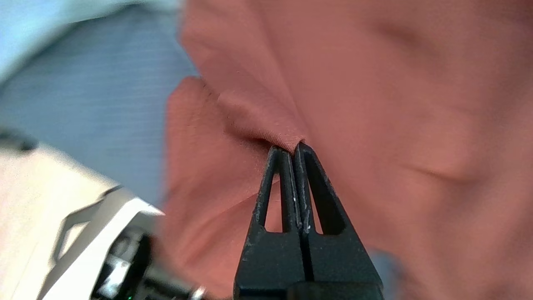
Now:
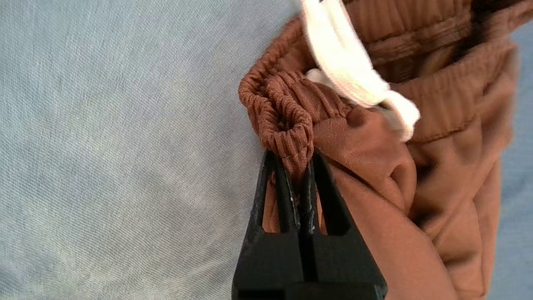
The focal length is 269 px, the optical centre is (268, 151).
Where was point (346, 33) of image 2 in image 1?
out of view
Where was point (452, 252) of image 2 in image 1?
out of view
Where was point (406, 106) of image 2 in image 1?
out of view
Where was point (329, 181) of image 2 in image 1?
on the gripper
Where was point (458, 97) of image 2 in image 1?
out of view
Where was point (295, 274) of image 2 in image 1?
on the gripper
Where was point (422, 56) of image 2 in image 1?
out of view
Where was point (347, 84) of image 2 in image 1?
out of view
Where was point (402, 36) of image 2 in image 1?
out of view
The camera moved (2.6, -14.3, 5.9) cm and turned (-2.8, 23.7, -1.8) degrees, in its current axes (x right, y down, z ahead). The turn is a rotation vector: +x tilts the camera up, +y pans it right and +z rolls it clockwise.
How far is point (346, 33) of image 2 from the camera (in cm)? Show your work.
Match in image 1: out of view, so can't triangulate
Estimated depth ≈ 13.1 cm
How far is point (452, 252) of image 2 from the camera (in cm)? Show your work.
Match in image 1: out of view, so can't triangulate
Estimated depth ≈ 16.2 cm
